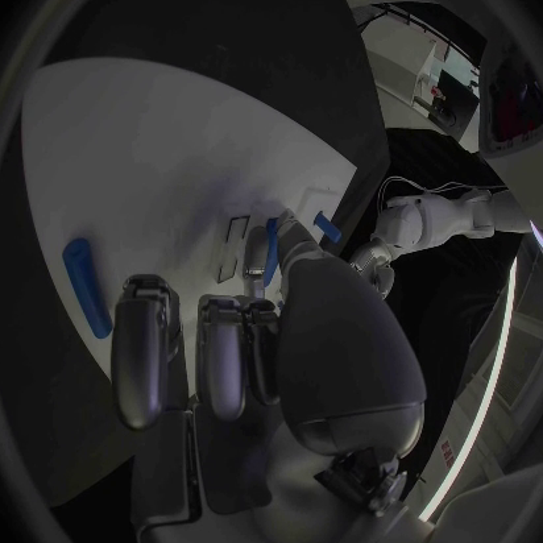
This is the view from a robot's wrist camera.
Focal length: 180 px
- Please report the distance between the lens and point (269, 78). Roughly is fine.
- Depth: 3 in.
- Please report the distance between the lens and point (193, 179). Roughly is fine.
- Depth: 4 in.
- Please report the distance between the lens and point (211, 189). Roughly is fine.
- Depth: 4 in.
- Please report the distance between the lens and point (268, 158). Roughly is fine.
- Depth: 5 in.
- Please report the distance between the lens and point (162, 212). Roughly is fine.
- Depth: 4 in.
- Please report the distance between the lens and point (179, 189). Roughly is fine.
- Depth: 4 in.
